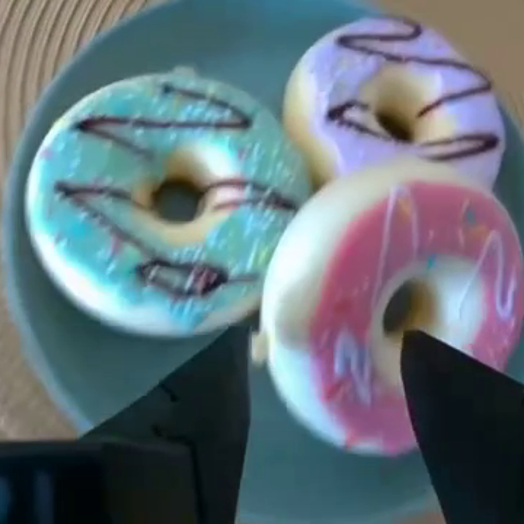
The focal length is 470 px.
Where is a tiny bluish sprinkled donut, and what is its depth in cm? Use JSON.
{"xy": [162, 275], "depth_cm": 12.6}
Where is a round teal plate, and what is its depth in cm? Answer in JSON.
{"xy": [239, 38], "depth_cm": 17.8}
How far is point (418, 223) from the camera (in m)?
0.119
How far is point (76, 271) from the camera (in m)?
0.123
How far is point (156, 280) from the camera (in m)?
0.125
